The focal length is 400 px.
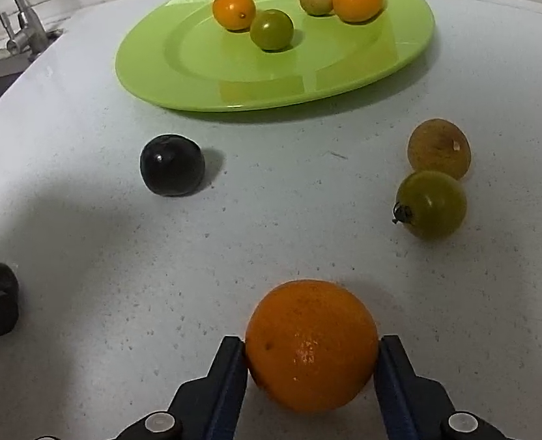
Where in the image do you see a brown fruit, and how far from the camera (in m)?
(438, 148), 0.154 m

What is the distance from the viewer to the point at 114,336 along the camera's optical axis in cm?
15.0

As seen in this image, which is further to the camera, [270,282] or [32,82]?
[32,82]

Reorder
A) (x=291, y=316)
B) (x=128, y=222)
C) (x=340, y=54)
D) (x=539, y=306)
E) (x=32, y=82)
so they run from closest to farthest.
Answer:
(x=291, y=316)
(x=539, y=306)
(x=128, y=222)
(x=340, y=54)
(x=32, y=82)

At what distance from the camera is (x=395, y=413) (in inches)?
3.22

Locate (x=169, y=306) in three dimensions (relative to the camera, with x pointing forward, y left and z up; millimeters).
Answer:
(154, 41, -34)

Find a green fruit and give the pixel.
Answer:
[432, 205]

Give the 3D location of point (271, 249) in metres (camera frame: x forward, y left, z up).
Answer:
(0.163, 0.000, -0.012)

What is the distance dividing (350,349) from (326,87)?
0.446 feet

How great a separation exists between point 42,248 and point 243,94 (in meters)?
0.13

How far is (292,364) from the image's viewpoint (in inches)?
3.93

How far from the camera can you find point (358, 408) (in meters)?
0.12

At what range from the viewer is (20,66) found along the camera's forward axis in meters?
0.38

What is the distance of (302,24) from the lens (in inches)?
10.49

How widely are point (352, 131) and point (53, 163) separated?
0.594ft

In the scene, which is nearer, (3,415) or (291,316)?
(291,316)

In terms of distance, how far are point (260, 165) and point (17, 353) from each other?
14.8 centimetres

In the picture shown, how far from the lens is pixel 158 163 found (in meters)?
0.17

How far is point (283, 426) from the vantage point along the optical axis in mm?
121
